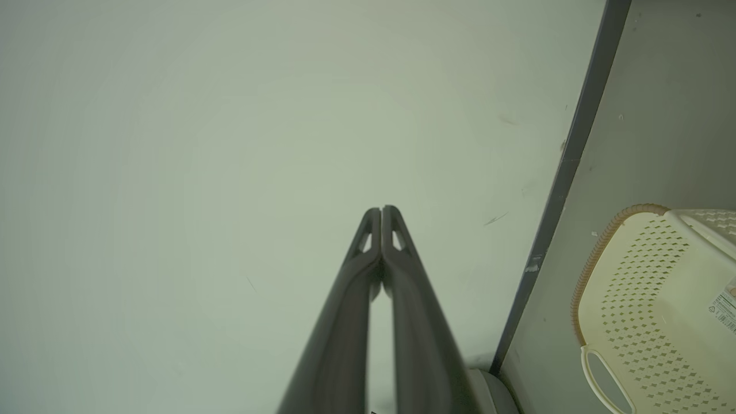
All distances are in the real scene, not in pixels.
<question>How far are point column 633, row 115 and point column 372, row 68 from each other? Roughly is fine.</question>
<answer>0.44 m</answer>
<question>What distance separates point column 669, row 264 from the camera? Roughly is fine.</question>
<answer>0.40 m</answer>
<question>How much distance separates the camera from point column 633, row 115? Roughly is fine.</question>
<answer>0.45 m</answer>
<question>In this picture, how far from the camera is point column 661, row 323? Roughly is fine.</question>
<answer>0.43 m</answer>
